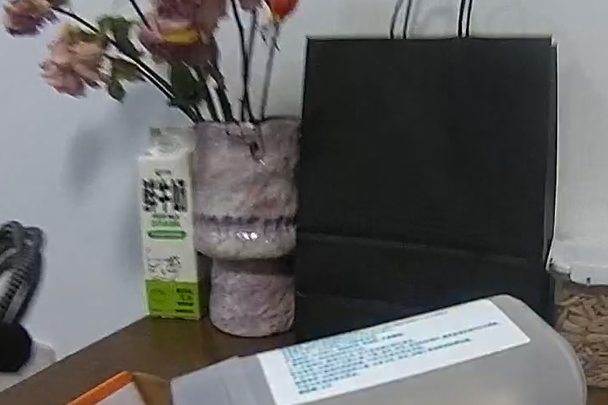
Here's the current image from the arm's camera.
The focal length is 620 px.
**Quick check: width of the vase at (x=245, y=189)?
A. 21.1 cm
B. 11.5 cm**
B. 11.5 cm

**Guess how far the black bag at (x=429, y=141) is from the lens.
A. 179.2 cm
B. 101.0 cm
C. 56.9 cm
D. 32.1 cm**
C. 56.9 cm

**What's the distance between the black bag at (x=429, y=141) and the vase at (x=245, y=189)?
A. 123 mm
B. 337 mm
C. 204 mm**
C. 204 mm

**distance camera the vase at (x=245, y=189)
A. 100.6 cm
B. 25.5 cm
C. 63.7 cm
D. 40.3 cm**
C. 63.7 cm

